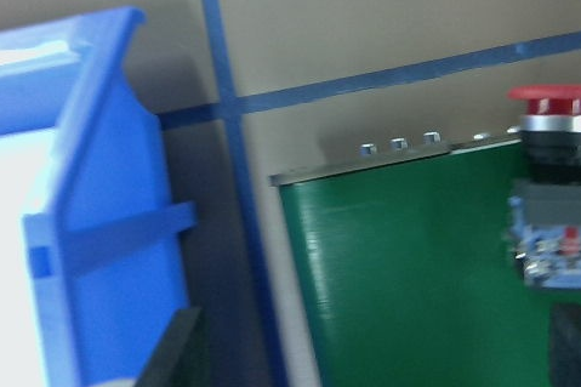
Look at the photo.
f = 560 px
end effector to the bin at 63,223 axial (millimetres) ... 31
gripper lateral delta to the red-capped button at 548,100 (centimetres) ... right by 8
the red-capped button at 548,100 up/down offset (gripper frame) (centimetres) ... up by 6
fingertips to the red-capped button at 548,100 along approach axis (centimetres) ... 9
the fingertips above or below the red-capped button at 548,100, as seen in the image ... below
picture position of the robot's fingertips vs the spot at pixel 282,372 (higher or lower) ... higher
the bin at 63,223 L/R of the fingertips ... left
